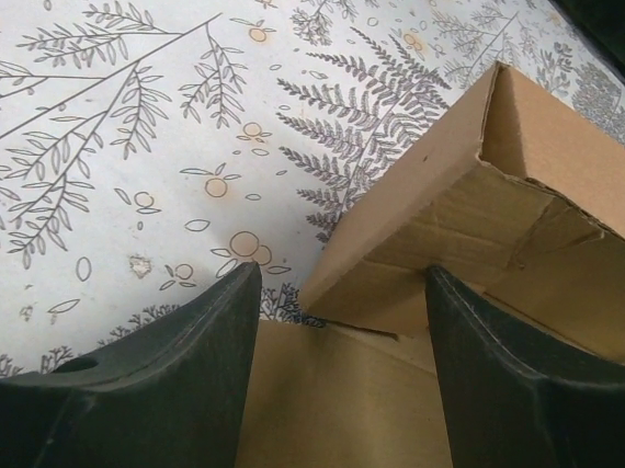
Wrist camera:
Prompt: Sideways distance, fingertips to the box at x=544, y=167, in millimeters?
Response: Right by 51 millimeters

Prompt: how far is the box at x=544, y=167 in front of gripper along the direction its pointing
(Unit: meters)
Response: 0.005 meters

